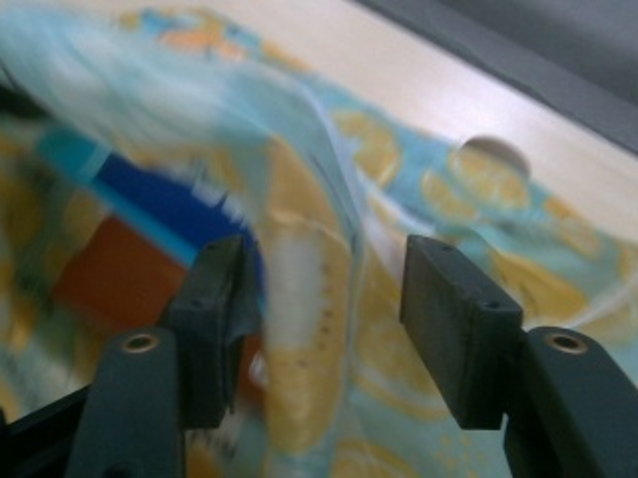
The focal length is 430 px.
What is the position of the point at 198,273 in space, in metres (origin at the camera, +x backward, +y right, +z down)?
(-0.082, -0.023, 0.007)

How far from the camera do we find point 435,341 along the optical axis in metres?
0.086

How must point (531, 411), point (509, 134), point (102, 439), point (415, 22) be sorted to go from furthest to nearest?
1. point (415, 22)
2. point (509, 134)
3. point (531, 411)
4. point (102, 439)

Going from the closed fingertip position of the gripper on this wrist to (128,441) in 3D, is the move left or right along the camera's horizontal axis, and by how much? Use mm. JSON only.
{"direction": "left", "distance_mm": 21}

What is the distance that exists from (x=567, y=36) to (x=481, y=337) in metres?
1.846

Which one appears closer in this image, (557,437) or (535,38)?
(557,437)

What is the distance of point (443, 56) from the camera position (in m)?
0.347

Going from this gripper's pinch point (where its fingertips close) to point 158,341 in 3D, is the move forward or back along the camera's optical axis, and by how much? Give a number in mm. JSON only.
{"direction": "back", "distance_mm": 48}

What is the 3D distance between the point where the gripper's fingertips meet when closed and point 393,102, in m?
0.234

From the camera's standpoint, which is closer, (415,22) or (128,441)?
(128,441)

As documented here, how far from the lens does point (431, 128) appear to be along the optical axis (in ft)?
1.005

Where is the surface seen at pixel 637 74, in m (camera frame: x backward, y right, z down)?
(-1.502, 1.037, -0.540)

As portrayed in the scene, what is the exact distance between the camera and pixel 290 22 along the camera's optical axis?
343 mm

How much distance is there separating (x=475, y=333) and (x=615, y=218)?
0.893 ft

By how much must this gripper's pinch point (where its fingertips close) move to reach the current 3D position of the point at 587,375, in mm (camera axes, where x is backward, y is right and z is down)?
(50, 37, 10)

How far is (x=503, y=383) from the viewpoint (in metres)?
0.073

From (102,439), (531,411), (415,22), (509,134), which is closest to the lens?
(102,439)

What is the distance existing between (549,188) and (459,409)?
0.258 metres

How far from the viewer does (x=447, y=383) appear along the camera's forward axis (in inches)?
3.15

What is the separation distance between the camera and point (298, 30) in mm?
340

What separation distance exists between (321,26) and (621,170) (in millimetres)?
240

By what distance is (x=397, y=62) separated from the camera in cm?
33.6

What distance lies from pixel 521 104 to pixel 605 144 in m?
0.063

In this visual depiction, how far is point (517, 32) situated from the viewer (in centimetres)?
152.9

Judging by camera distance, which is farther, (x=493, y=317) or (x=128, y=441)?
(x=493, y=317)

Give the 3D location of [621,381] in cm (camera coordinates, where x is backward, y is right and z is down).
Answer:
(-6.2, 4.1, 1.9)

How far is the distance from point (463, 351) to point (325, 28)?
0.329 meters
